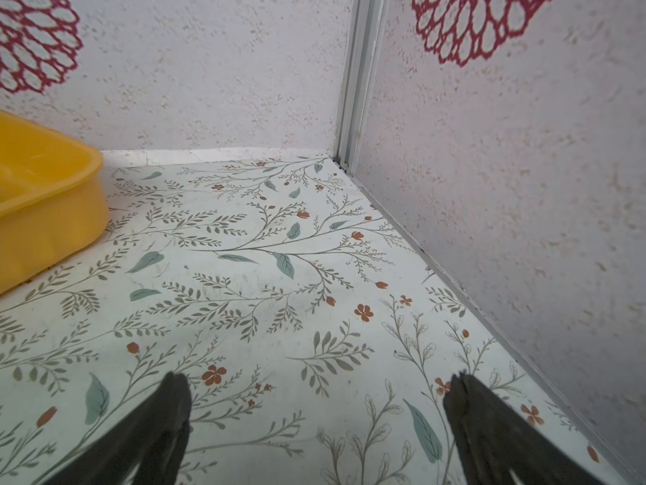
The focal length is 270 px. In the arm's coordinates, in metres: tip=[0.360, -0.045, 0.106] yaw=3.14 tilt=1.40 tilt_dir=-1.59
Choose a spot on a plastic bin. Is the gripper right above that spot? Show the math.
Plastic bin: pixel (24, 202)
Where the gripper would land: (308, 481)
Gap right in the image ≈ -0.205 m
Gap up in the image ≈ 0.120 m
Image right, in the arm's axes = (cos(yaw), sin(yaw)) = (cos(3.14), sin(3.14)) = (-1.000, 0.002)
Image up, in the arm's axes = (-sin(yaw), cos(yaw)) = (-0.002, -1.000)
Move = gap right * image right + gap up * image up = -0.205 * (-1.000, 0.002) + 0.120 * (-0.002, -1.000) = (0.205, -0.120) m
Goal = tip + move = (0.360, -0.045) + (0.205, -0.120) = (0.565, -0.165) m
Length of the move = sqrt(0.205^2 + (-0.120)^2) = 0.238 m
Lined up (within 0.02 m)? 0.238 >= 0.02, so no
